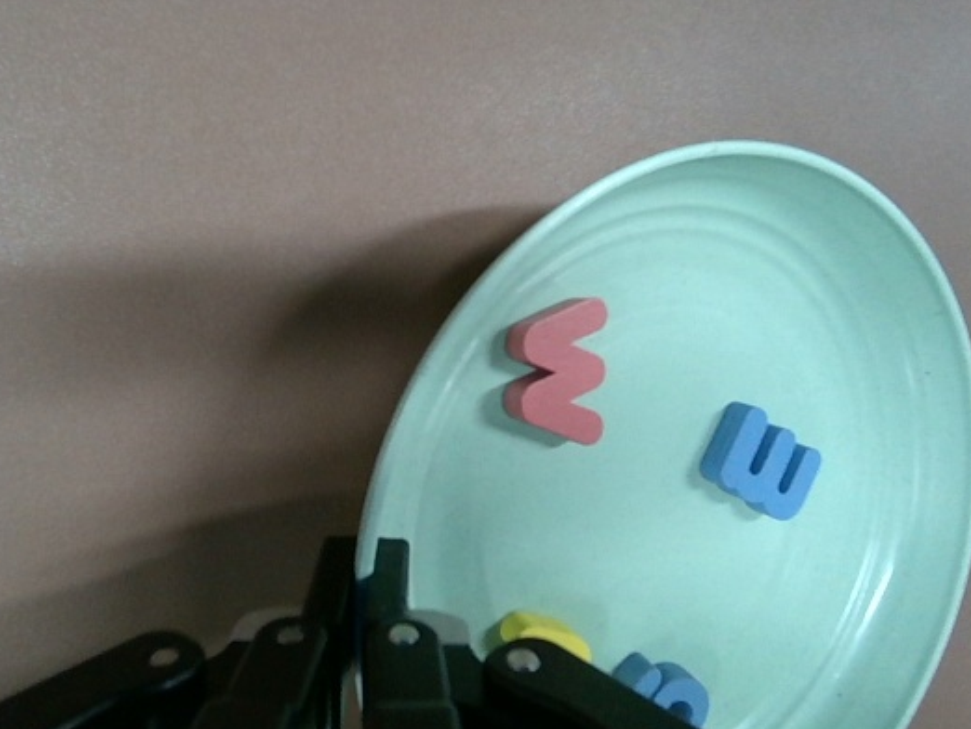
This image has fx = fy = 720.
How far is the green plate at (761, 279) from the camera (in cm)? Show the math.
True span ≈ 13.1 cm
Opposite edges: (616, 663), (820, 158)
Apparent span = √((820 - 616)² + (663 - 158)²) = 545 px
Depth = focal length × true span / apparent span = 720 × 13.1 / 545 = 17.3 cm
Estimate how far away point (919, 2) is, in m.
0.256
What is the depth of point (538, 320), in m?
0.155
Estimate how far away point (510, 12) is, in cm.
19.8
